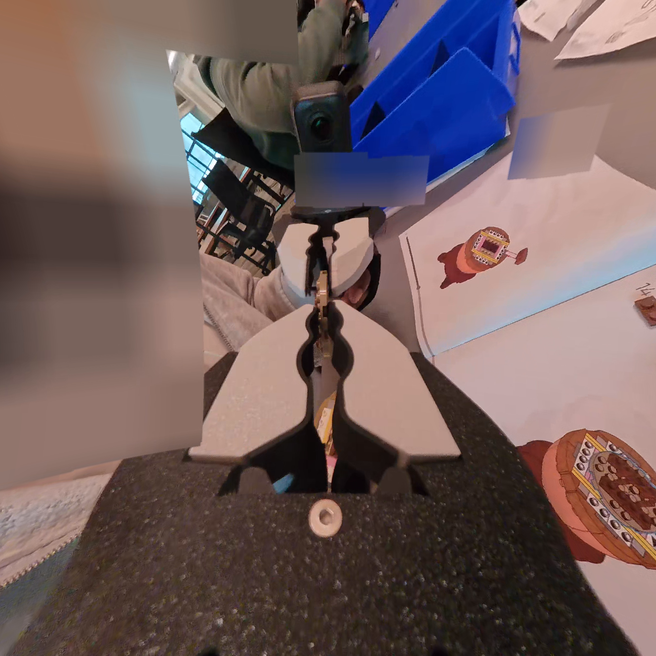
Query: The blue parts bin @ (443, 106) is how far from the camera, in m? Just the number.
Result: 0.285
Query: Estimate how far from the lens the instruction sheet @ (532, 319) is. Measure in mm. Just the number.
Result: 203
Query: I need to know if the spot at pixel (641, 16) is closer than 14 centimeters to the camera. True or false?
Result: false
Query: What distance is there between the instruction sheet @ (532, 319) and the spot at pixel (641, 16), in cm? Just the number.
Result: 30.3
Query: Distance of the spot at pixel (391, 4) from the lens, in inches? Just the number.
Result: 39.3
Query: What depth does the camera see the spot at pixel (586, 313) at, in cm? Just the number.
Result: 18.0
